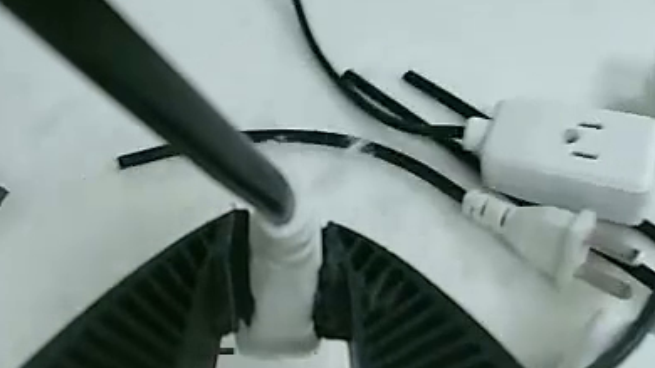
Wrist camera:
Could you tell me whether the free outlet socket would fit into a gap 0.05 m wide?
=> yes
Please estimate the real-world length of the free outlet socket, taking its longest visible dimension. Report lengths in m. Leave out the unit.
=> 0.056
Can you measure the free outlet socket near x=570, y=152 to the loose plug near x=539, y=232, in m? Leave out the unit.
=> 0.027
